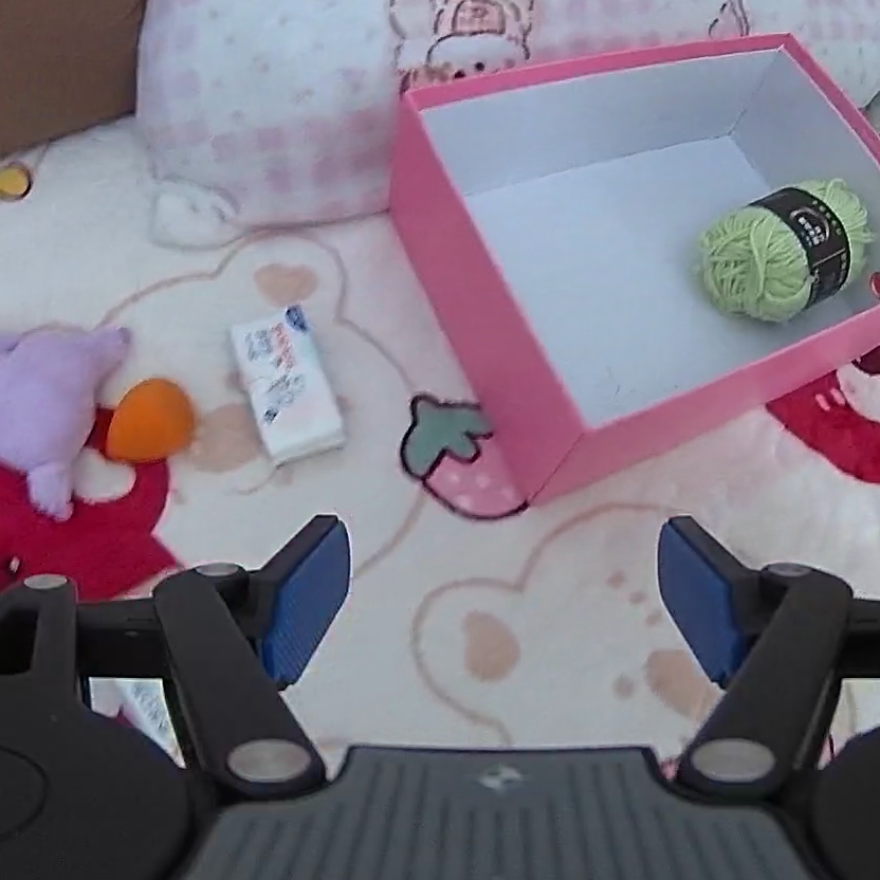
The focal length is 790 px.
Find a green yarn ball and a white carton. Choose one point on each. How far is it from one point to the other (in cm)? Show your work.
Green yarn ball: at (786, 250), depth: about 44.3 cm
White carton: at (288, 389), depth: about 40.9 cm
Difference in the image plane: about 29.2 cm
Depth difference = 44.3 - 40.9 = 3.4 cm
Distance = sqrt(difference in the image plane^2 + depth difference^2) = sqrt(29.2^2 + 3.4^2) = 29.4 cm
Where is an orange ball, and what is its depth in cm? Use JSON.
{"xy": [153, 418], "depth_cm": 37.7}
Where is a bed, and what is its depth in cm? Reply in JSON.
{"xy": [574, 573], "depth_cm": 40.4}
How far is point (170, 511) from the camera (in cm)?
38.2
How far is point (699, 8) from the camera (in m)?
0.51
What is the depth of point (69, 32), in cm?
39.8
